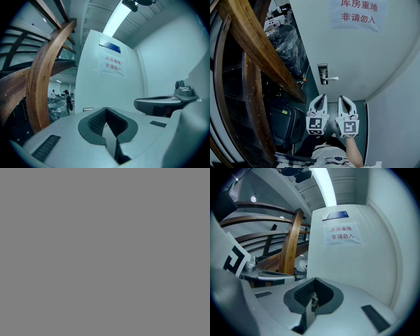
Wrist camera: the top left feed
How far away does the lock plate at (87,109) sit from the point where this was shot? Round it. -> Approx. 31 cm.
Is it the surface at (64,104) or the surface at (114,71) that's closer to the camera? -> The surface at (114,71).
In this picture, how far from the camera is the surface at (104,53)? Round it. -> Approx. 43 cm.
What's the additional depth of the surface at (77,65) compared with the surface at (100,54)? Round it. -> Approx. 143 cm.
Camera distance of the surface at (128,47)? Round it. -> Approx. 66 cm.
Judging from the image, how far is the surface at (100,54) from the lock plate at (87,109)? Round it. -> Approx. 45 cm.
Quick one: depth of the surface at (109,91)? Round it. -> Approx. 40 cm.
